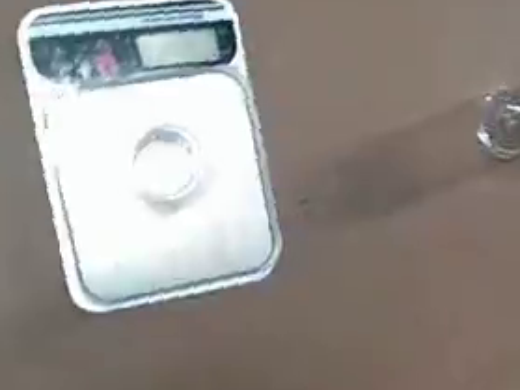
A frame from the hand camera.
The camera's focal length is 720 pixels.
Question: How far is the scale from where the picture was taken (millimetres)? No need to be exact. Number only.
Answer: 487

Question: how wide the scale is (millimetres)? No need to be exact. Number only.
Answer: 147

